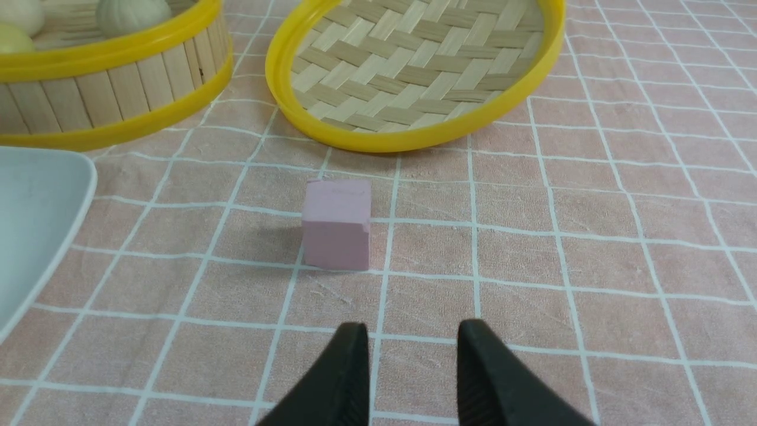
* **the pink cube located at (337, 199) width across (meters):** 0.033
